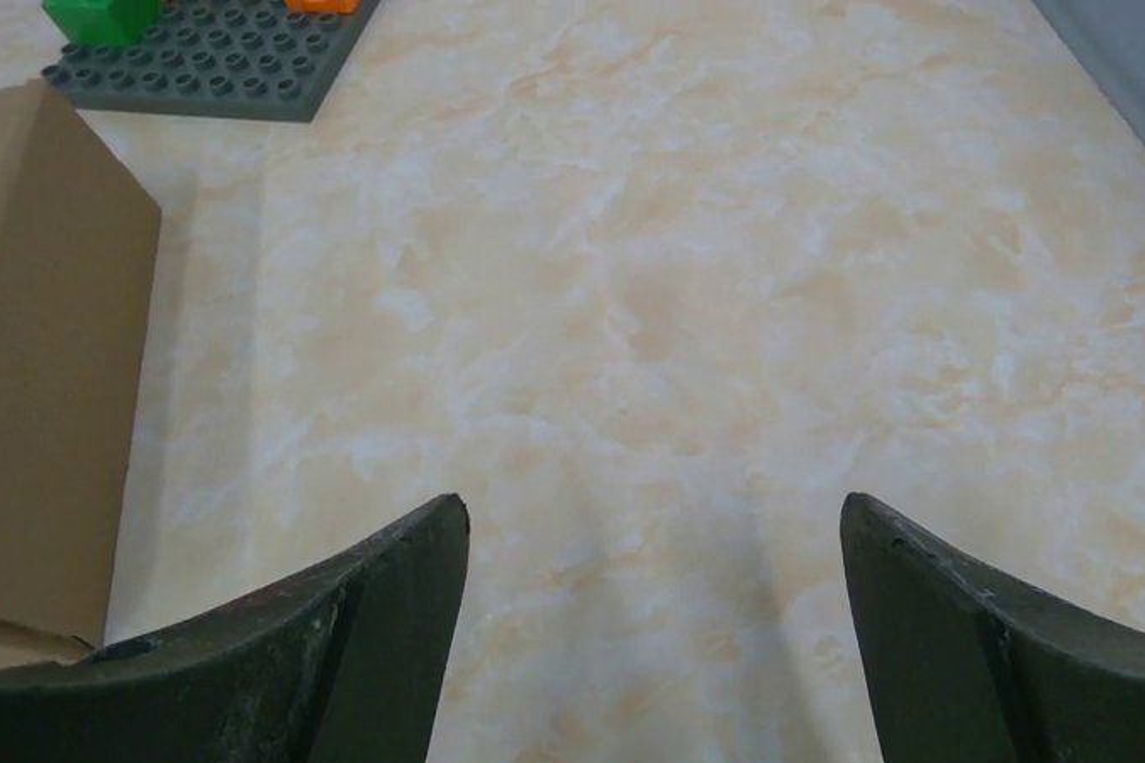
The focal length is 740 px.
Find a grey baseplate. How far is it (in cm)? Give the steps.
Location: (238, 58)
Endpoints: (60, 61), (345, 61)
Span in pixels = 345 - 60 = 285 px
Real span ~ 13.3 cm
Distance from the camera = focal length * real span / span in pixels = 740 * 13.3 / 285 = 34.5 cm
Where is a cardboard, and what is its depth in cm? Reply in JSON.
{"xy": [58, 216], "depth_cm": 23.6}
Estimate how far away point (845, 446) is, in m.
0.232
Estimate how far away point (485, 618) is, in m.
0.209
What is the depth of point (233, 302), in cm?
27.2
